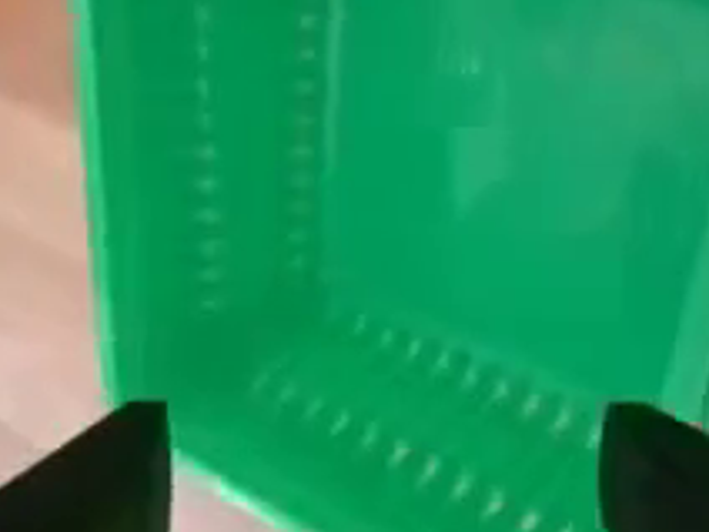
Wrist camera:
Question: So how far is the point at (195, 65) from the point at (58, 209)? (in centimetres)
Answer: 14.6

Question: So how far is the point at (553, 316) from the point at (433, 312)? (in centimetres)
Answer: 2.9

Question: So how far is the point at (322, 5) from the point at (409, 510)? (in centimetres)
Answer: 10.3

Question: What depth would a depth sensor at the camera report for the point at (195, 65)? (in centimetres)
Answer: 20.4

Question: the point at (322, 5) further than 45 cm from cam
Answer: No

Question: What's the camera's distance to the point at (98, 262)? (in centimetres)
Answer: 20.9

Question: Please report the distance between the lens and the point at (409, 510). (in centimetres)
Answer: 20.2

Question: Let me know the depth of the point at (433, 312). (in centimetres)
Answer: 24.4

